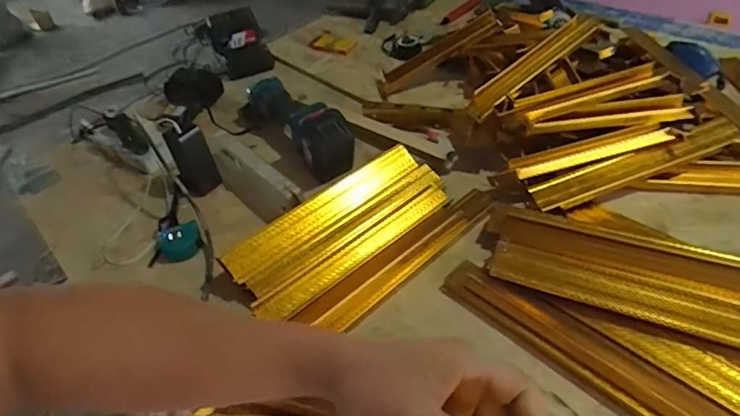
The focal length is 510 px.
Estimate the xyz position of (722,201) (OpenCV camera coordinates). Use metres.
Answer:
(0.513, -0.009, 0.745)

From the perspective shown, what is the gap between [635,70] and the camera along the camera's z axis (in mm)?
862

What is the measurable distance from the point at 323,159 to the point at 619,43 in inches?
23.96

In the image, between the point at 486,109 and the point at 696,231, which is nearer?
the point at 696,231

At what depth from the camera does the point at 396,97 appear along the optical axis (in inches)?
43.03

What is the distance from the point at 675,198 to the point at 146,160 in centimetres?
94.1

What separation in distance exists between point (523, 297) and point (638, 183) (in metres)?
0.271

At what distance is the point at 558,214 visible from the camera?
743 mm

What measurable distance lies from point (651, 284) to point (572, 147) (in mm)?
260

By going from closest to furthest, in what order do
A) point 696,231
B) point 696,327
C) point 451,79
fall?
point 696,327, point 696,231, point 451,79

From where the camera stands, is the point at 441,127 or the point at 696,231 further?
the point at 441,127

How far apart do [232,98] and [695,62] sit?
0.975 m

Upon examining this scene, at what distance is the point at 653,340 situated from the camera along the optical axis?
1.930 ft

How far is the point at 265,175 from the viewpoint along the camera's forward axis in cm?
85.0

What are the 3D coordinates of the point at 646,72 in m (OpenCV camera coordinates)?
(0.465, -0.228, 0.861)

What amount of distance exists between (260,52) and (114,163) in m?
0.430

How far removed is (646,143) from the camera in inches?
30.47

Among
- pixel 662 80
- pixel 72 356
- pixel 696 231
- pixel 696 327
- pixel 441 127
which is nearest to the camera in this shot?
pixel 72 356

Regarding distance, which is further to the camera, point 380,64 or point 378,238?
point 380,64

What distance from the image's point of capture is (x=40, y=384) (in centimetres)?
30.9

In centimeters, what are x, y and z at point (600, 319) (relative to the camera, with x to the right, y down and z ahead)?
(27.9, 13.5, 61.9)

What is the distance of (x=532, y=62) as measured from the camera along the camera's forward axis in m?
0.883

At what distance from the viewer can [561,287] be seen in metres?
0.638
